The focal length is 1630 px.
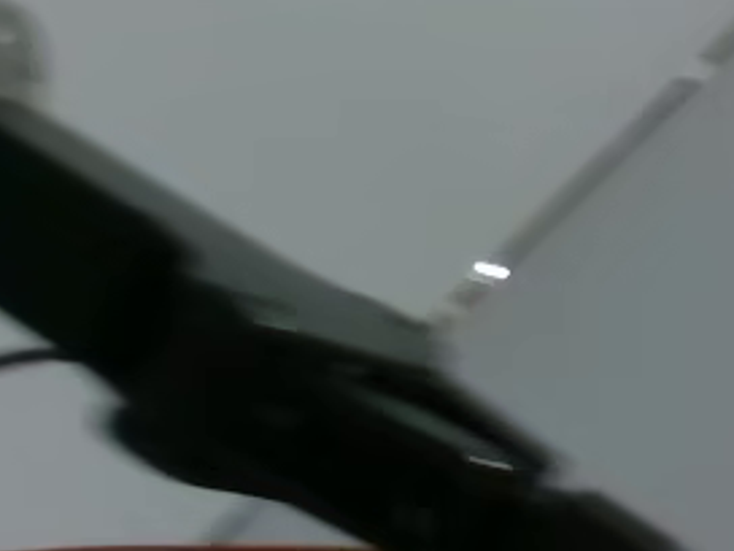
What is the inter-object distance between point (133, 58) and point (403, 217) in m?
0.170

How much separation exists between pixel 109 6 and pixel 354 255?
184mm

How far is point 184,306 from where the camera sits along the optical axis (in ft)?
0.719

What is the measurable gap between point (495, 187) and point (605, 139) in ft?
0.226

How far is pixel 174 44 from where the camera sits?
758 millimetres

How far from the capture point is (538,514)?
218 millimetres

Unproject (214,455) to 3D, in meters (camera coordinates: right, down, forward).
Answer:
(-0.020, 0.024, 0.218)

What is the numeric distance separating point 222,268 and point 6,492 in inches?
23.40

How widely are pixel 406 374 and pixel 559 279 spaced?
617 millimetres

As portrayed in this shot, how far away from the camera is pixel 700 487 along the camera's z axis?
708 mm

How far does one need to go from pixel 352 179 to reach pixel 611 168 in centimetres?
14.5

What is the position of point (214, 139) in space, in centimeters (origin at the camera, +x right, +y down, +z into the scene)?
(-7.3, -6.6, 78.2)

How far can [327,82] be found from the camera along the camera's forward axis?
2.621 feet

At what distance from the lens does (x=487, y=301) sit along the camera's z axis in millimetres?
859

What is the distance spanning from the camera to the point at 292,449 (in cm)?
21.8

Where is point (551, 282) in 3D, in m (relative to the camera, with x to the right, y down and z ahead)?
(0.095, 0.003, 0.839)

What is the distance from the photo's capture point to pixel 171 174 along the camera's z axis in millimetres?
777

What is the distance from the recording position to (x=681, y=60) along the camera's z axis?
2.896 ft
